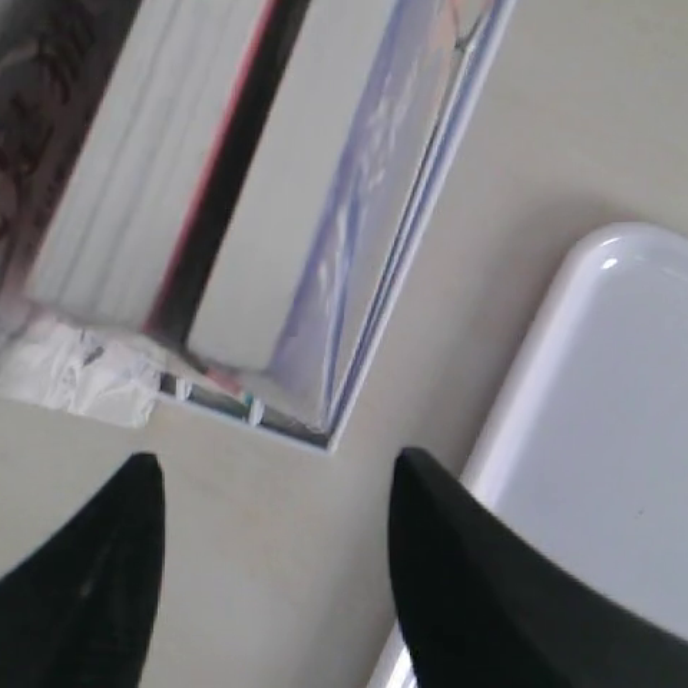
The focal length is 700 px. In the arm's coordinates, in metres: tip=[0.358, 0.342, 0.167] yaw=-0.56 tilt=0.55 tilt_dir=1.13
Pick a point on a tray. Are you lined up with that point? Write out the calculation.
Tray: pixel (627, 432)
Going straight down, the gripper lands at: (299, 471)
Gap right in the image ≈ 0.129 m
Gap up in the image ≈ 0.018 m
Image right, in the arm's axes = (cos(yaw), sin(yaw)) = (cos(-0.56), sin(-0.56)) = (0.847, -0.531)
Image up, in the arm's axes = (-sin(yaw), cos(yaw)) = (0.531, 0.847)
Move = gap right · image right + gap up · image up = 0.129 · (0.847, -0.531) + 0.018 · (0.531, 0.847) = (0.119, -0.053) m
New position = tip + move = (0.358, 0.342) + (0.119, -0.053) = (0.477, 0.289) m
Length of the move = √(0.119² + (-0.053)²) = 0.130 m
Lined up (within 0.02 m)? 0.130 ≥ 0.02, so no
